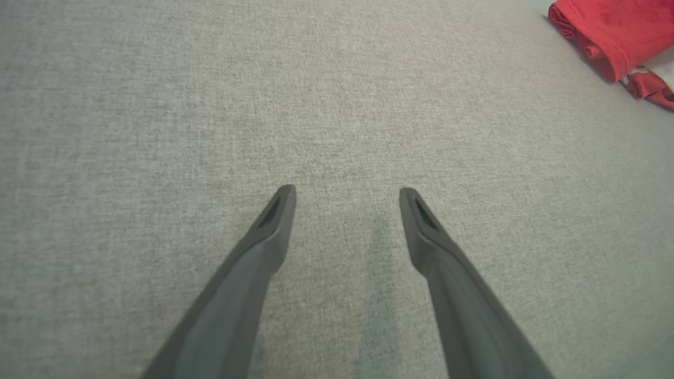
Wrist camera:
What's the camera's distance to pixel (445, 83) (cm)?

16.5 cm or so.

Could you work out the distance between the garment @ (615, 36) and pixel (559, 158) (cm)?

Close to 26.7 cm.

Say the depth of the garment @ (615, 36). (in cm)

About 28.3 cm.

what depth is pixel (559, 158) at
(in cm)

About 17.0 cm from the camera.

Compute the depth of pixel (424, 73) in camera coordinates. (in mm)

Pixel (424, 73) sits about 164 mm away.

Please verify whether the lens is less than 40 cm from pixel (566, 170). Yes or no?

yes

